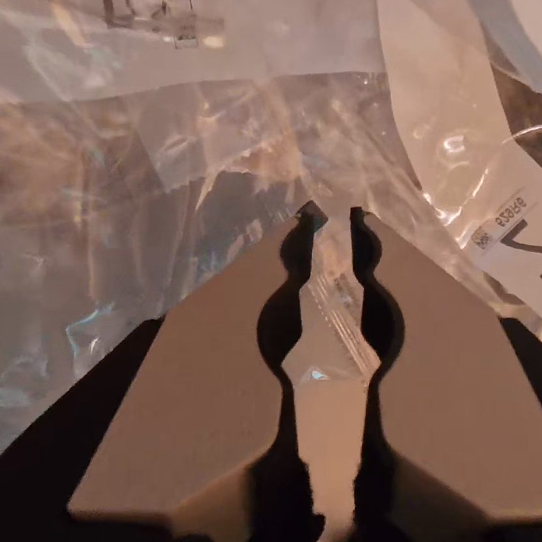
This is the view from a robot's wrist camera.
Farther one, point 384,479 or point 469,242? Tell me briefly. Checking point 384,479 against point 469,242, the farther from the camera turns out to be point 469,242.
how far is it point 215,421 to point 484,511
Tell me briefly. Point 215,421 and point 484,511 are 38 millimetres apart.
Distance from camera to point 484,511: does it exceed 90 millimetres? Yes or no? no
